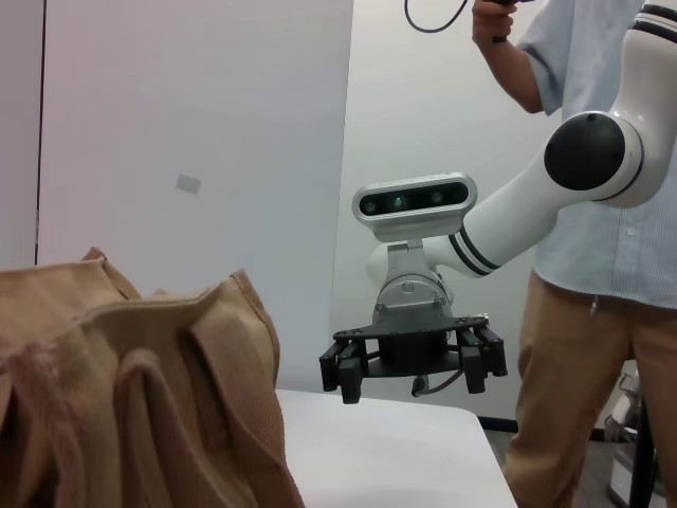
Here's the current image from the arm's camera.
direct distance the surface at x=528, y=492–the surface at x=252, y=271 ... 67.2 cm
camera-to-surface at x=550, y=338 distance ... 109.6 cm
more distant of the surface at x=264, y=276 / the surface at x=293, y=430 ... the surface at x=264, y=276
